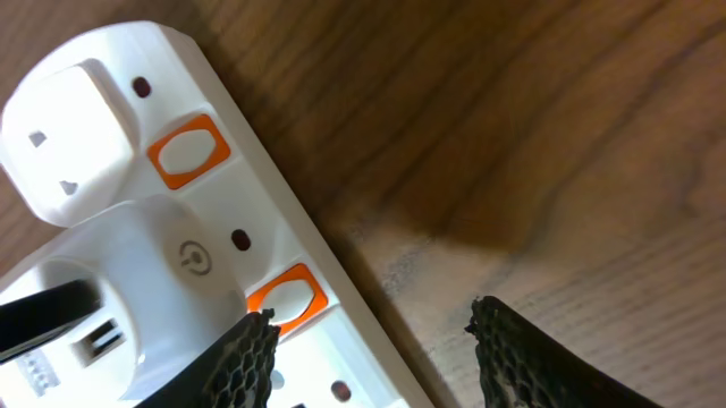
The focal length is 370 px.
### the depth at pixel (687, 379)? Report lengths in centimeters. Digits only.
10.9

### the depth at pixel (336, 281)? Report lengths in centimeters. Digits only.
11.6

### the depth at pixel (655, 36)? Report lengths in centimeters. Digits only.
9.8

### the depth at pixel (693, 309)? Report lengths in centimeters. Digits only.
10.6

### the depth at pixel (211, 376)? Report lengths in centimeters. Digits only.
6.7

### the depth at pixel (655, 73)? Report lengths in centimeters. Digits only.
10.0

